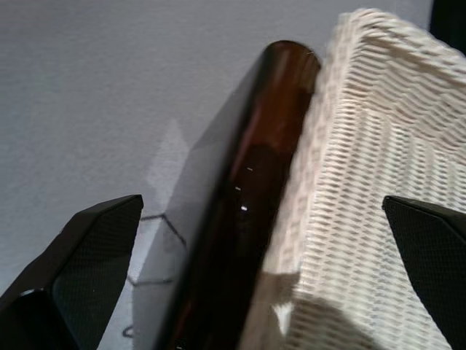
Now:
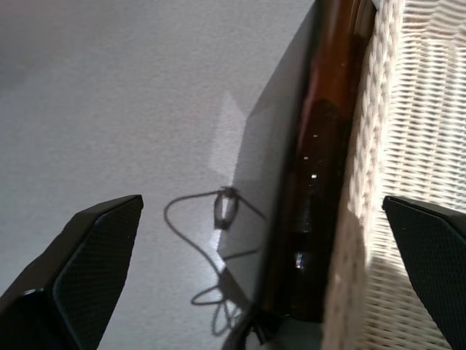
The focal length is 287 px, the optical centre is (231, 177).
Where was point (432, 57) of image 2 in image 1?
[369, 128]
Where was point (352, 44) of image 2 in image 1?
[293, 98]
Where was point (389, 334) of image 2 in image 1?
out of view
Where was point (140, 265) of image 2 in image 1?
hidden
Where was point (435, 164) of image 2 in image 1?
[362, 238]
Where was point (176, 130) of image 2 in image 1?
[110, 150]
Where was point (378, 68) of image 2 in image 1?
[313, 130]
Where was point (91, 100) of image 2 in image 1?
[15, 99]
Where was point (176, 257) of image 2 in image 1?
hidden
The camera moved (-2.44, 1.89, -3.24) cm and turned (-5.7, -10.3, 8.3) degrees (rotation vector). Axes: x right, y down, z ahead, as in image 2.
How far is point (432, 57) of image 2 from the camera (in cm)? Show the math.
Match in image 1: (369, 128)
Lens distortion: small
Corrected for the turn = (369, 128) rotated by (5.7, 10.3, -8.3) degrees = (432, 64)
Parallax in y = 64 - 57 = 7 px, too small to triangulate
Estimated depth ≈ 23.8 cm
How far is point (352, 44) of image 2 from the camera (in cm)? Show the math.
Match in image 1: (293, 98)
Lens distortion: small
Corrected for the turn = (293, 98) rotated by (5.7, 10.3, -8.3) degrees = (337, 48)
Parallax in x = 337 - 352 = -15 px
Pixels from centre = 337 - 231 = 106 px
Depth = (focal length · move right - pixels from centre · move ahead) / parallax = (287 · (-2.44) - 106 · (-3.24)) / (-15) = (-700.28 - (-343.44)) / (-15) = -356.84 / (-15) = 23.8 cm
